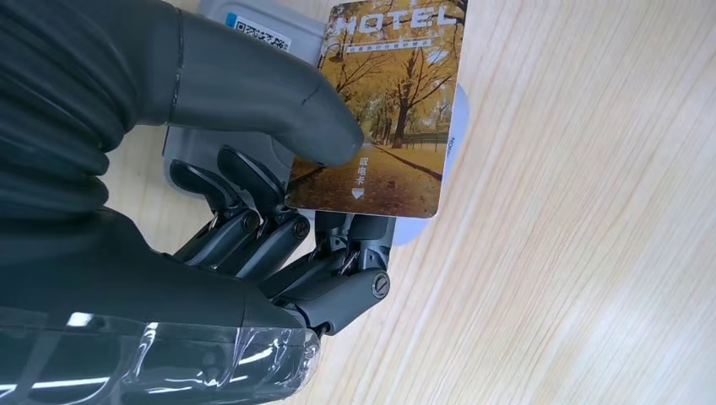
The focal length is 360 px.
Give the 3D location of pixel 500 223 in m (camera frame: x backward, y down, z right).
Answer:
(-0.219, 0.009, 0.086)

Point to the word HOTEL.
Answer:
(396, 19)

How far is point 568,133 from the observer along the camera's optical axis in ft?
0.694

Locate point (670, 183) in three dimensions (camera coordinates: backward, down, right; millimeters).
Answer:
(-238, -16, 207)

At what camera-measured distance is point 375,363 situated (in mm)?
230

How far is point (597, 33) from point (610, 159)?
7.5 cm

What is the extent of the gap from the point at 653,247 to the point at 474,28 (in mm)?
203

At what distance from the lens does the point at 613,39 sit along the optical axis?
7.91 inches

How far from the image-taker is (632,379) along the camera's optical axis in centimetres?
29.3

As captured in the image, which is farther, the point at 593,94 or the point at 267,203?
the point at 593,94

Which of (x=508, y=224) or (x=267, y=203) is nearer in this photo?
(x=267, y=203)

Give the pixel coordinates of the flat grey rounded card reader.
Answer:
[256, 31]

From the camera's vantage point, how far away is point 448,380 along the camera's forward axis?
0.249 metres

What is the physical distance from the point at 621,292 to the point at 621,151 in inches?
4.18

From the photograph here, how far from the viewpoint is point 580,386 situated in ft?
0.927

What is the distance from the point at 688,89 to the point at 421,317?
0.709 feet

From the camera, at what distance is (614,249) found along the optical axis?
0.803 feet

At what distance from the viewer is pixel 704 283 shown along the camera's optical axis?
0.901ft
